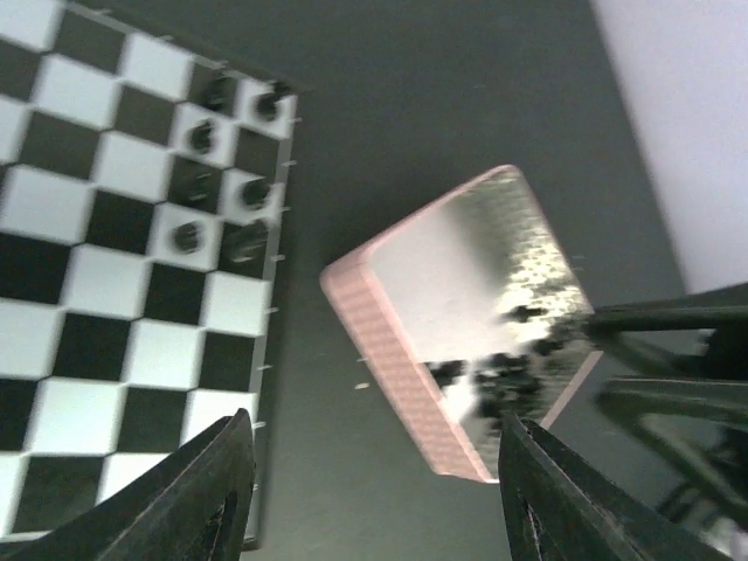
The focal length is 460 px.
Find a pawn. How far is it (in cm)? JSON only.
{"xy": [265, 108], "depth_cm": 28.0}
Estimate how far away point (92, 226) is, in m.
0.222
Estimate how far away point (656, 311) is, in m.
0.179
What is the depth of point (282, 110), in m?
0.292
